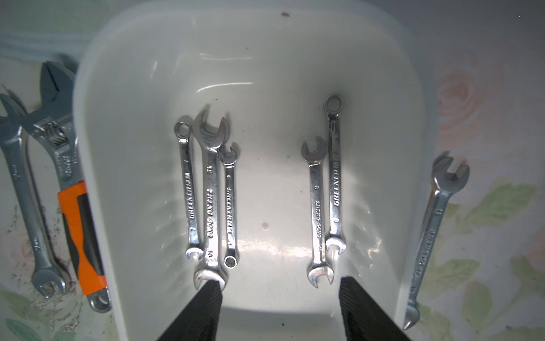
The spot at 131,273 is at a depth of 0.117 m.
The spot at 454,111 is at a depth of 0.143 m.
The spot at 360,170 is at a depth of 0.154 m.
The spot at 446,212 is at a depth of 0.159 m.
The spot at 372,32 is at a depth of 0.080 m.
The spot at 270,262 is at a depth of 0.174 m.
